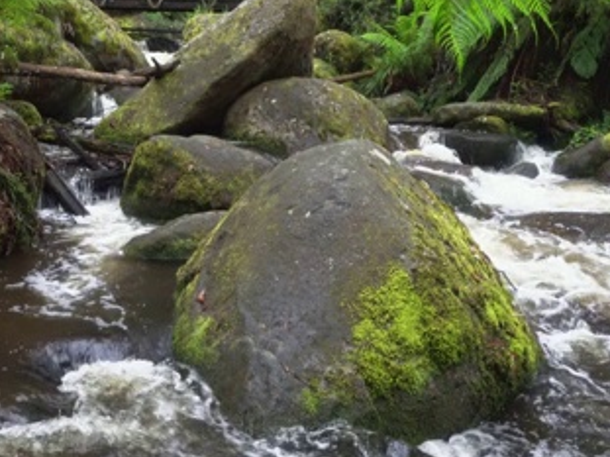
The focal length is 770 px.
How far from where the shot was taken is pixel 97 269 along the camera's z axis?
227 inches

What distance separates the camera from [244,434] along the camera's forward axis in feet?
12.0

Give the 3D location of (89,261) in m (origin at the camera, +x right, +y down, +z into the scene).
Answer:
(-1.69, 0.26, 5.94)

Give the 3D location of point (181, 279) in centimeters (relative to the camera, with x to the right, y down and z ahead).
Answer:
(-74, 30, 462)

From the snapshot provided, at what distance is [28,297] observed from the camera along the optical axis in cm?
517

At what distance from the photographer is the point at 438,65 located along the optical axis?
13.0 m

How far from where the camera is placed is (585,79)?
11.5 metres

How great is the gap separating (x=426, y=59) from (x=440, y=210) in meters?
8.82

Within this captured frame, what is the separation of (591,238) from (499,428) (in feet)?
11.9

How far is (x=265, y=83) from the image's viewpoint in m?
8.87

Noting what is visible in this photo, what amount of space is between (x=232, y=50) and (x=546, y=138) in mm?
4964

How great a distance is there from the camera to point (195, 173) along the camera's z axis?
7.04 meters

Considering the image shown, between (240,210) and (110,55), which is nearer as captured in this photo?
(240,210)

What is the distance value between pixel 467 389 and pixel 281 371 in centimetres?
93

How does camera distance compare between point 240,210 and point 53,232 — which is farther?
point 53,232

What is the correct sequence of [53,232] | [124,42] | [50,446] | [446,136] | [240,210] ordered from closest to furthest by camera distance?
[50,446] < [240,210] < [53,232] < [446,136] < [124,42]

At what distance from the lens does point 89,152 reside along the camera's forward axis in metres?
8.35

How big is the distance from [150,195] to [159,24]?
1479cm

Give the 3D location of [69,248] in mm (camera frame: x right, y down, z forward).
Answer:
(-1939, 162, 6241)

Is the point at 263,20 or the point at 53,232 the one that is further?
the point at 263,20

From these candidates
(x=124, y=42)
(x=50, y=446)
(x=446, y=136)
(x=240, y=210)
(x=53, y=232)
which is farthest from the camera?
(x=124, y=42)

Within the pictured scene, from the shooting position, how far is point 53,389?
410 cm

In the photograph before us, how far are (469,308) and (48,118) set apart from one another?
764 centimetres
